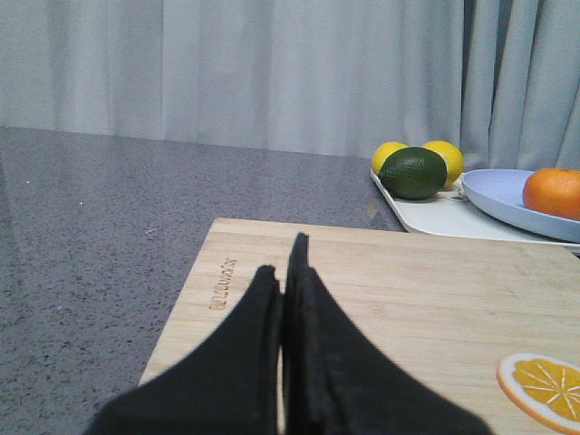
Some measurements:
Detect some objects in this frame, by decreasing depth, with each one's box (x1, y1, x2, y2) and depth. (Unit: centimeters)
white curtain: [0, 0, 580, 169], 76.2 cm
yellow lemon: [372, 141, 408, 174], 62.1 cm
light blue plate: [462, 169, 580, 243], 61.4 cm
yellow lemon: [422, 140, 464, 188], 60.9 cm
white tray: [371, 170, 580, 255], 53.1 cm
orange fruit: [523, 168, 580, 220], 48.9 cm
wooden cutting board: [140, 218, 580, 435], 29.3 cm
orange slice: [498, 353, 580, 435], 22.5 cm

